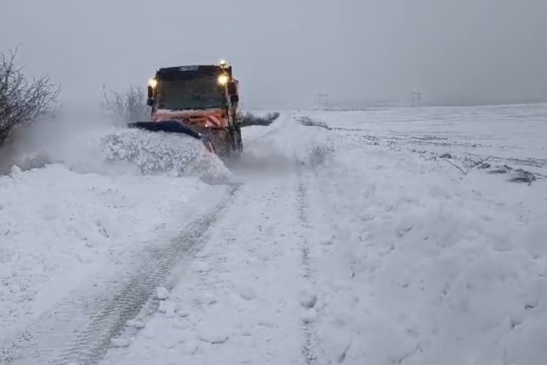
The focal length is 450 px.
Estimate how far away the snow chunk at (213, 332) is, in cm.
389.8
